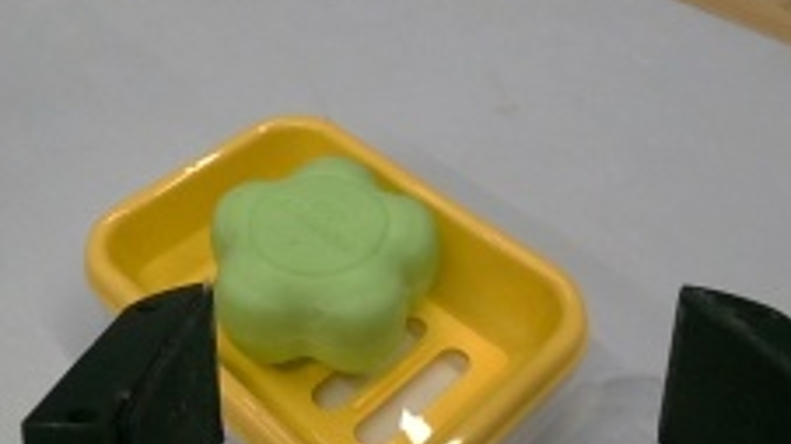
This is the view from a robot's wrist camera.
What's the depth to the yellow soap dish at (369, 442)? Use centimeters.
Around 21.0cm.
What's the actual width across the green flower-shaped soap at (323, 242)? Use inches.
Around 2.4in across.
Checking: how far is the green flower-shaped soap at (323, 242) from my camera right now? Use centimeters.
Somewhere near 20.4cm.
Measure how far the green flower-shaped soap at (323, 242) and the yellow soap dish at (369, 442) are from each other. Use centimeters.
It comes to 5.6cm.
